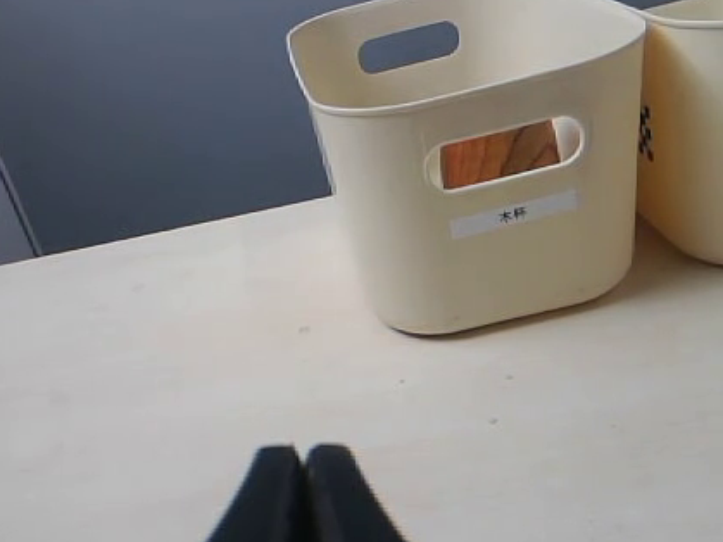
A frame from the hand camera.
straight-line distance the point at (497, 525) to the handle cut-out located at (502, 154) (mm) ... 279
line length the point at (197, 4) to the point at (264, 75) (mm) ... 114
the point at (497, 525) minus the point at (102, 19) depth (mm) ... -615
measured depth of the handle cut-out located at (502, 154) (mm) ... 582
